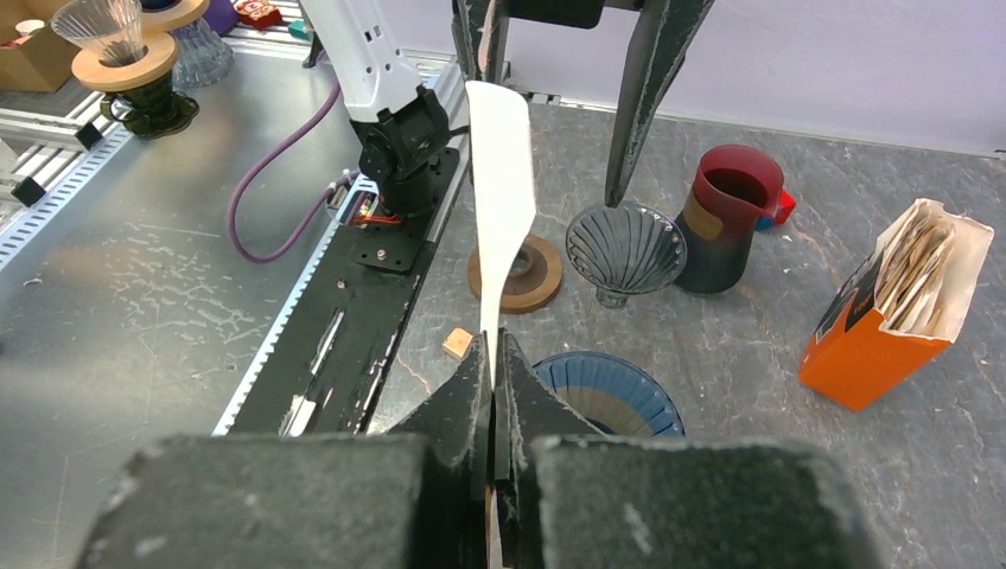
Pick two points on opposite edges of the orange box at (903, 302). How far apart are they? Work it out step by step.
Actual size ≈ 18.2 cm
Endpoints: (843, 404), (956, 215)
Size in pixels = √((956 − 843)² + (404 − 215)²) = 220 px
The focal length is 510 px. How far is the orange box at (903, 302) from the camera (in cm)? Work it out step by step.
Distance from the camera = focal length × actual size ÷ size in pixels = 510 × 18.2 ÷ 220 = 42.2 cm
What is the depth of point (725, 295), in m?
0.531
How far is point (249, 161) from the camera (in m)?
0.663
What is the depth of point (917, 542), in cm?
39.8
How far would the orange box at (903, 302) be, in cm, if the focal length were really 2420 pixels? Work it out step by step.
Distance from the camera = focal length × actual size ÷ size in pixels = 2420 × 18.2 ÷ 220 = 200.2 cm
